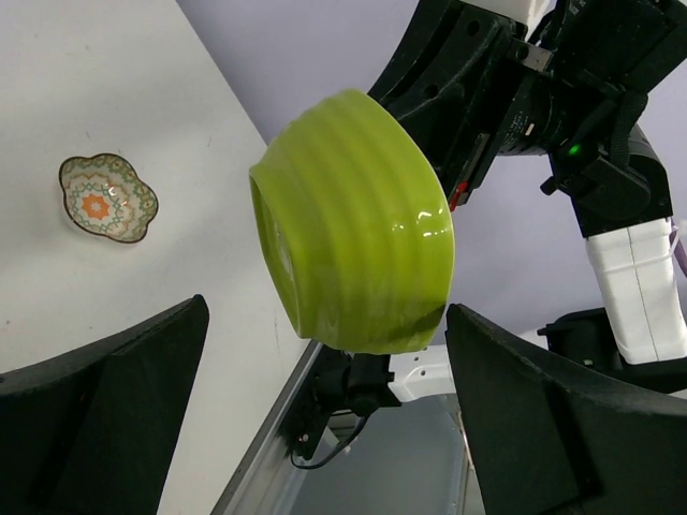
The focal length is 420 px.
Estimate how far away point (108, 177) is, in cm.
45.4
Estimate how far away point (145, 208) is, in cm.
46.8
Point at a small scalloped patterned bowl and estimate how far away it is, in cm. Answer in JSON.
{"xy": [111, 204], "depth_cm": 45.7}
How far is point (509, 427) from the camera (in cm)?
9.2
